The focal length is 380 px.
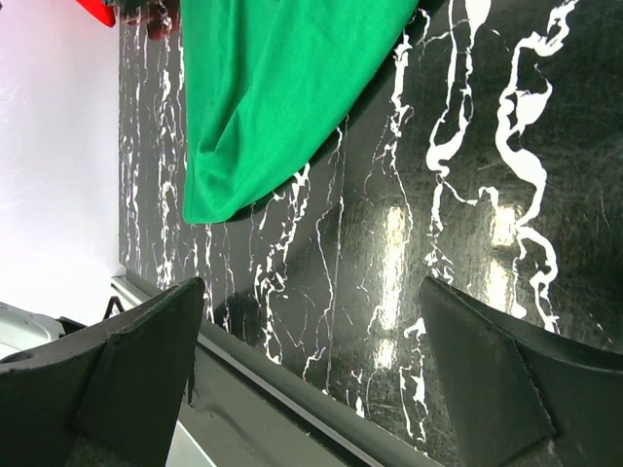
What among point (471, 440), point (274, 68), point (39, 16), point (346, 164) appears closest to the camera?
point (471, 440)

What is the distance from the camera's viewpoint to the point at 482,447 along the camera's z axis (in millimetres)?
96

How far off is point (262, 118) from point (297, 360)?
0.206 metres

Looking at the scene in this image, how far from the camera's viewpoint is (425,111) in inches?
8.64

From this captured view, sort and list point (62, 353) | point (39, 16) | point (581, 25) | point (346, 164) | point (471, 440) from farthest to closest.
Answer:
point (39, 16) > point (346, 164) > point (581, 25) > point (471, 440) > point (62, 353)

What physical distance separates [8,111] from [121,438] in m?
0.758

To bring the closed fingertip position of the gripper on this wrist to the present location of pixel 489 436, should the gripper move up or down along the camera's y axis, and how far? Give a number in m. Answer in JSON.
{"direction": "down", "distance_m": 0.029}

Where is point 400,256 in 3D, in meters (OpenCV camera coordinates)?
(0.053, 0.012, 0.237)

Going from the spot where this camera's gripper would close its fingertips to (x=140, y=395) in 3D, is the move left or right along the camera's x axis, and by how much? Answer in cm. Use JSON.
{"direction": "left", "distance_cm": 4.3}

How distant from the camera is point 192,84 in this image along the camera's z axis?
45.0cm

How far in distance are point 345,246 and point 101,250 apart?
0.651 metres

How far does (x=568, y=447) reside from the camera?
6.6 centimetres

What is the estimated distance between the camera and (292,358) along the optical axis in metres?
0.325

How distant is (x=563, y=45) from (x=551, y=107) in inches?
1.04

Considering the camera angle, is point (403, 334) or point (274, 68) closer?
point (403, 334)

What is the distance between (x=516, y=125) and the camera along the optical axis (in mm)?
182

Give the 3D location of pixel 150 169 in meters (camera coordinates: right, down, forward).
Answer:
(-0.250, -0.103, 0.575)

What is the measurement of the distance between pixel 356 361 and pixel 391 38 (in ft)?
0.695

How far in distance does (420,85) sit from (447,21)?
3.5 centimetres

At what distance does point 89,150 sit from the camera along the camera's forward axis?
708mm

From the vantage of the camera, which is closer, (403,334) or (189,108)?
(403,334)

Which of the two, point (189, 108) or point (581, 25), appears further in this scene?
point (189, 108)

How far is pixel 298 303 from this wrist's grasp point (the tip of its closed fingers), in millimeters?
170

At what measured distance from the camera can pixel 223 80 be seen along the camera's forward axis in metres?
0.371

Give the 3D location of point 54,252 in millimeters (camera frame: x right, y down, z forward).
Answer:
(-483, 27, 699)

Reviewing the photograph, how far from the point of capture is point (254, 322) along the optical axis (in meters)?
0.368

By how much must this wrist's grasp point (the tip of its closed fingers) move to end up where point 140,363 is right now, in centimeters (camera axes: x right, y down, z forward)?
(-4.3, 1.3, -5.3)
